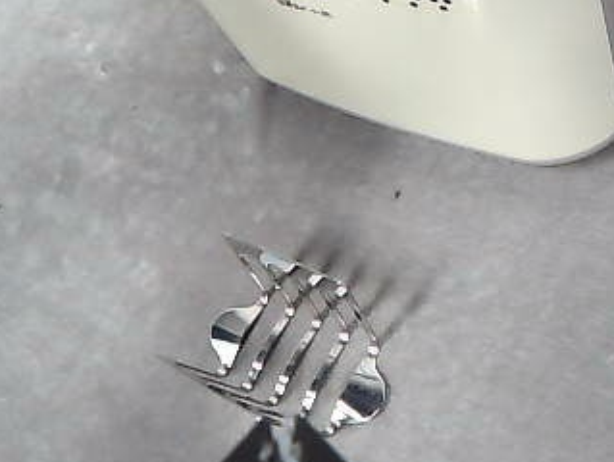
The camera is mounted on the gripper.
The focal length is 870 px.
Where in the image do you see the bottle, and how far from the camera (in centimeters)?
No bottle in this image.
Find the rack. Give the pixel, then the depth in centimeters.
(x=297, y=343), 46.5 cm
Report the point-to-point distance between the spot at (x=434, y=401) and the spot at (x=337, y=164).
15.4 cm.
